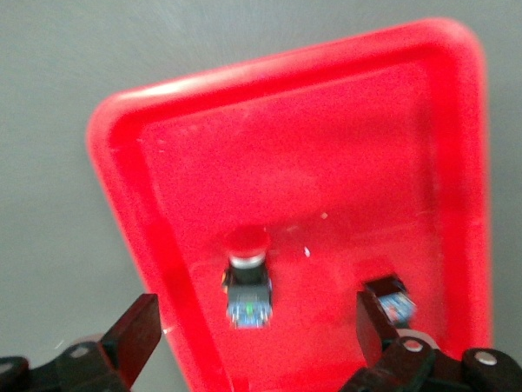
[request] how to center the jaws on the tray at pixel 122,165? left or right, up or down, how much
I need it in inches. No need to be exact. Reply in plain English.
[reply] Needs 4 inches to the left and 3 inches up to point at the tray at pixel 122,165.
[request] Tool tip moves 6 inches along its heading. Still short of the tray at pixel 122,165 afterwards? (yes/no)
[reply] No
